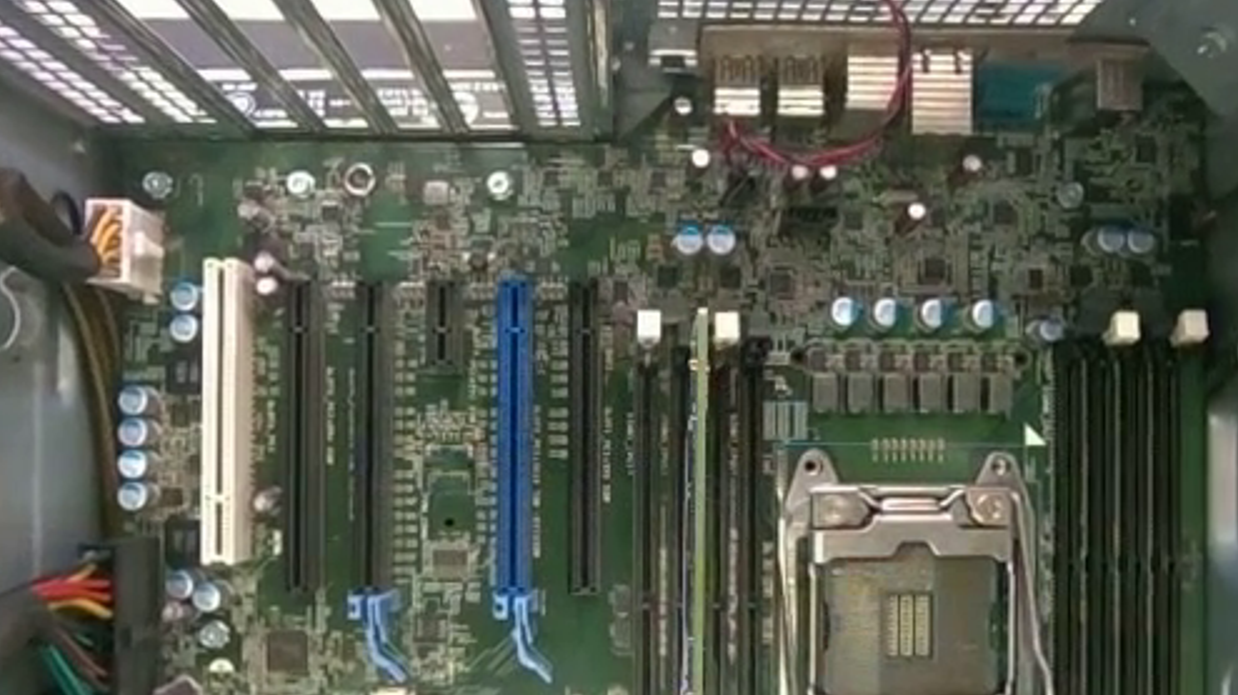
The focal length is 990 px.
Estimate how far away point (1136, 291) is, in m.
0.295
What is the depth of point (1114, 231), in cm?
28.7
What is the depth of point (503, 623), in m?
0.288
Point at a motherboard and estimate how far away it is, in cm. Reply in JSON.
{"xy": [578, 473], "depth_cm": 28.9}
